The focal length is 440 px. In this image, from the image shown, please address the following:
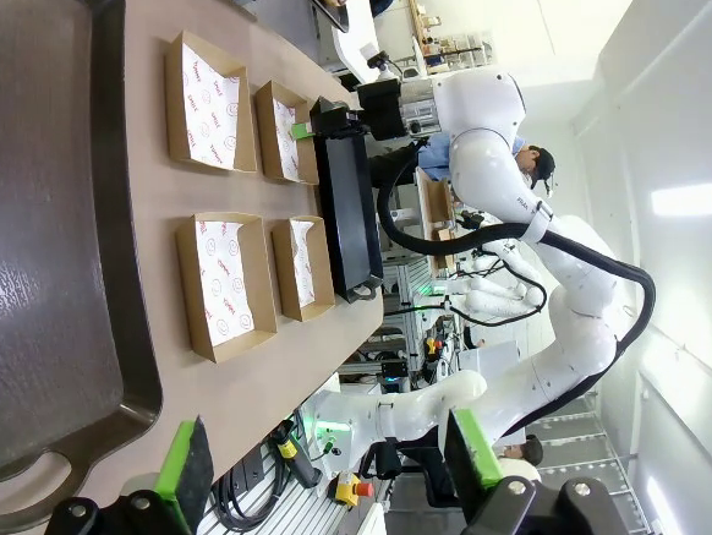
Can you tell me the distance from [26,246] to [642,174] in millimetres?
3773

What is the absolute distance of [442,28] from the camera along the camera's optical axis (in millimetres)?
4192

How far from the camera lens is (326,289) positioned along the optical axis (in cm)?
74.2

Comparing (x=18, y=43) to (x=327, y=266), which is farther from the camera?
(x=327, y=266)

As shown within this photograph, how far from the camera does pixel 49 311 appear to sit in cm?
25.6

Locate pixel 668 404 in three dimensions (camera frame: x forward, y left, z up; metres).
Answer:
(2.811, -2.511, -1.067)

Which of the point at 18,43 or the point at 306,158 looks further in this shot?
the point at 306,158

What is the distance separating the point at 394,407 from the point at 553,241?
579 mm

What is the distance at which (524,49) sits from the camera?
3.860 m

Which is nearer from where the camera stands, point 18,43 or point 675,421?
point 18,43

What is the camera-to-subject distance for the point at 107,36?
0.302m

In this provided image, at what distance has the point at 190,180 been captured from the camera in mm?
450

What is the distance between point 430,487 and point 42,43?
3.646 meters

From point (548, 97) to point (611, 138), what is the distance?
77.8cm

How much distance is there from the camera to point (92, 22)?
0.977ft

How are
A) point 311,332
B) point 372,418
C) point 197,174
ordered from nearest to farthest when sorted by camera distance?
1. point 197,174
2. point 311,332
3. point 372,418

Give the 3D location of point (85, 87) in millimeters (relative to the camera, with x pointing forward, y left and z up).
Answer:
(298, 222, 151)

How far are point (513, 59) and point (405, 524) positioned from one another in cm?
458.5

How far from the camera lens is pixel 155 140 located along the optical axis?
40.0 cm

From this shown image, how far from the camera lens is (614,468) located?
3726 mm

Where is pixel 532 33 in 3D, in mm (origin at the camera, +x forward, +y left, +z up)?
(3774, -1777, 2330)

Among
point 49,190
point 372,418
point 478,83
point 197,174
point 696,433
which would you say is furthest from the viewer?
point 696,433

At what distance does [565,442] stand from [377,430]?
4.264 m
